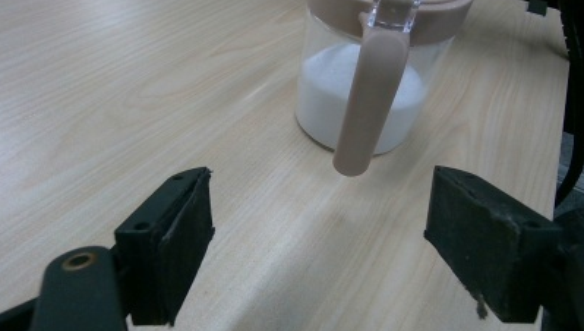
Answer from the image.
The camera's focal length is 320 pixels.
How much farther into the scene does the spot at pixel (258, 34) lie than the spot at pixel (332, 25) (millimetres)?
147 mm.
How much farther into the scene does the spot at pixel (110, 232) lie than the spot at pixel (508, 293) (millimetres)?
86 mm.
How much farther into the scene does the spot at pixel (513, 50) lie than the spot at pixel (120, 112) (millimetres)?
102 mm.
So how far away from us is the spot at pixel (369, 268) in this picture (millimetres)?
152 mm.
